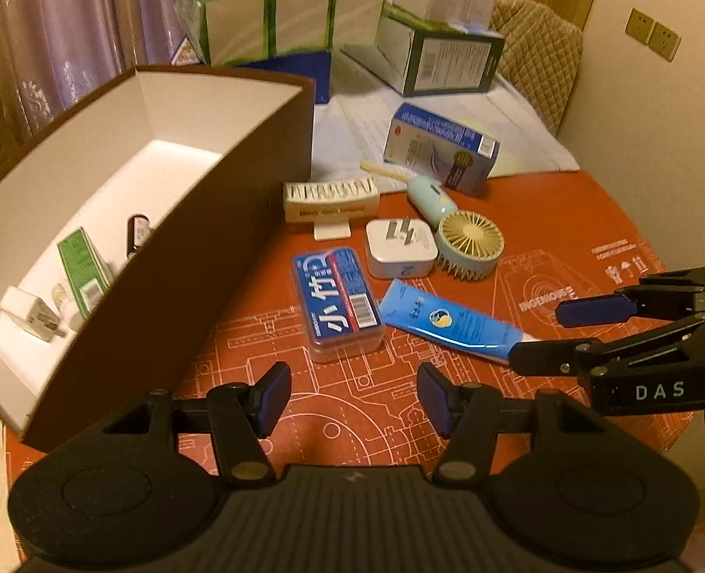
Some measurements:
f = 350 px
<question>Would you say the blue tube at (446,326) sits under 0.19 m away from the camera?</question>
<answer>no</answer>
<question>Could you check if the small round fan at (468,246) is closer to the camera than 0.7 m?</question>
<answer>yes</answer>
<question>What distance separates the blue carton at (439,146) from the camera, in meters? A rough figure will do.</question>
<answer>0.34</answer>
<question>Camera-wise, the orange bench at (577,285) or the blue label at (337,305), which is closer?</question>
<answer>blue label</answer>
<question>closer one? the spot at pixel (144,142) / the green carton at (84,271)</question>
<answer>green carton at (84,271)</answer>
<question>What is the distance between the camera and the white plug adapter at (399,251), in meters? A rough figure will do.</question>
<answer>0.29</answer>
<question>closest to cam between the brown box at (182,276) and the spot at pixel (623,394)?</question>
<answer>spot at pixel (623,394)</answer>
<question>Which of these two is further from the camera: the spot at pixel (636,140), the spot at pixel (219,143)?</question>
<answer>spot at pixel (636,140)</answer>
